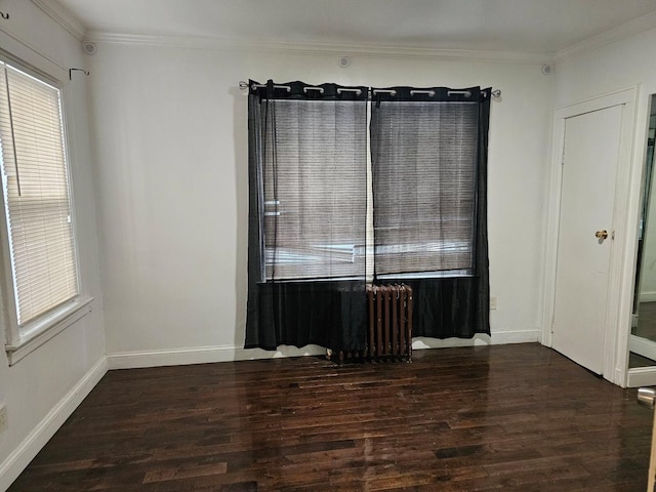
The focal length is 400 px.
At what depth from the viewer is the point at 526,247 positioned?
3691 mm

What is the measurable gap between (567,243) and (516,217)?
47cm

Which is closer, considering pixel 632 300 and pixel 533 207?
pixel 632 300

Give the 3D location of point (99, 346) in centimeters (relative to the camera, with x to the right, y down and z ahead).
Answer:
(-180, 80, 313)

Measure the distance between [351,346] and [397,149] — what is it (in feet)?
5.53

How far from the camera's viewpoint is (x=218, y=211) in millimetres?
3256

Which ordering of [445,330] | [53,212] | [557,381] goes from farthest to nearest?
[445,330] > [557,381] > [53,212]

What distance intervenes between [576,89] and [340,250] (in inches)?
93.6

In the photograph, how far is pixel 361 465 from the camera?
2.10m

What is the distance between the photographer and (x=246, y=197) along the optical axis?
3.26 m

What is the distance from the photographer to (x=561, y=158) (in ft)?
11.4

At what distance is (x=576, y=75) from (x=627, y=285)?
1.76 metres

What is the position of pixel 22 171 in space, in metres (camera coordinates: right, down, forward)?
(-1.70, -0.41, 2.19)

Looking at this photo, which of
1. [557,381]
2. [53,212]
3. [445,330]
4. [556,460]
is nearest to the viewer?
[556,460]

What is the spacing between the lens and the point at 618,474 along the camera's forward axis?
6.64 feet

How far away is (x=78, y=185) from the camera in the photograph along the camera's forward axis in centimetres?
283

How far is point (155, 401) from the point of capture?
2775 mm

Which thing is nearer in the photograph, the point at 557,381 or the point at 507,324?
the point at 557,381

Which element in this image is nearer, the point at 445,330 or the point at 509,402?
the point at 509,402

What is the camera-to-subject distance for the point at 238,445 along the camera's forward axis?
7.48 feet

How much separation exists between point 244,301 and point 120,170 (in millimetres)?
1431

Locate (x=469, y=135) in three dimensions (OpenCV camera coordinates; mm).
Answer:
(1204, -934, 3354)

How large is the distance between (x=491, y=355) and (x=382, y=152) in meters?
2.03
